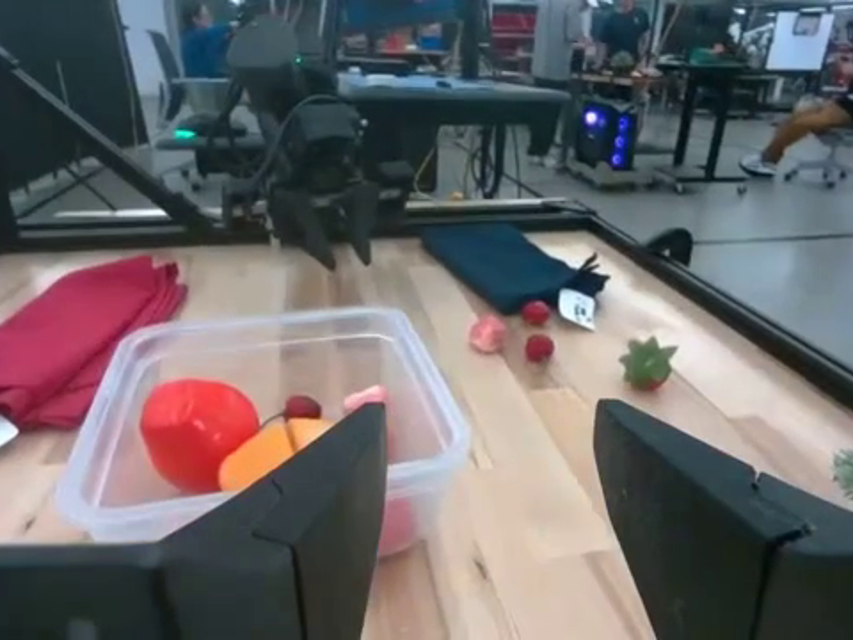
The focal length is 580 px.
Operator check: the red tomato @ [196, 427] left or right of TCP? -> left
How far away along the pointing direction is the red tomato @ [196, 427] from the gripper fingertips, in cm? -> ~16.0cm
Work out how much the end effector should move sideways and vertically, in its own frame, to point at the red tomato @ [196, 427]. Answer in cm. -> 13.4cm left / 9.8cm down
